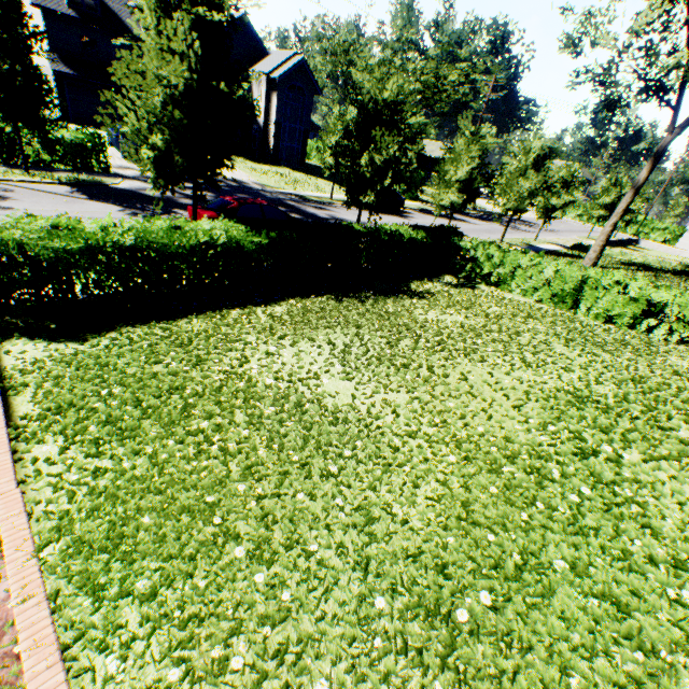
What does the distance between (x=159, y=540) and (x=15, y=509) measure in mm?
1417

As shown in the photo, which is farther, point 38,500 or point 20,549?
point 38,500

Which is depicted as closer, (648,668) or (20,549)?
(648,668)

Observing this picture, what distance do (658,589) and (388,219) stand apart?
2513 centimetres

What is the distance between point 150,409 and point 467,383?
16.8 feet

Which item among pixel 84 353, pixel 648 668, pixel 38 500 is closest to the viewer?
pixel 648 668

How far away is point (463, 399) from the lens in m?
5.77

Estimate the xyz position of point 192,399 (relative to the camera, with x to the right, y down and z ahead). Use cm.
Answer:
(-217, 79, 492)

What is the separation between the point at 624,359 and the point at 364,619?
8809 millimetres

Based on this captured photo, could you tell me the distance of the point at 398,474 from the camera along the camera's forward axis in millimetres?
4148

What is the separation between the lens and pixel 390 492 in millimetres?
3902

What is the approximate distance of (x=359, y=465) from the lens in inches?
169

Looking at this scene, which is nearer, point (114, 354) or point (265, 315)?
point (114, 354)

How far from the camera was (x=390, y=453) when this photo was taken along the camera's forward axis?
437 centimetres

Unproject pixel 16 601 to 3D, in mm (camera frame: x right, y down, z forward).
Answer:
(-2457, 1924, 2582)

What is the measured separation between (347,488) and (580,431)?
3460mm

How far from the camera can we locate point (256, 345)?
6.70m

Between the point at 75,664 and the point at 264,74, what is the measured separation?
38820 mm

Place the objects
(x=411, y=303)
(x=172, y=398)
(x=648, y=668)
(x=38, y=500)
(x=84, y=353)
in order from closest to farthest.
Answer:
(x=648, y=668), (x=38, y=500), (x=172, y=398), (x=84, y=353), (x=411, y=303)

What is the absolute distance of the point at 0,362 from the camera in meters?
5.50

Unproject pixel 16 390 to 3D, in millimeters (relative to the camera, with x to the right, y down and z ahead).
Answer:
(-4702, 656, 4941)

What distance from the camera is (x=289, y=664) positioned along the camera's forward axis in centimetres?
238

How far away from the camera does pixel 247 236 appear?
8.80 meters
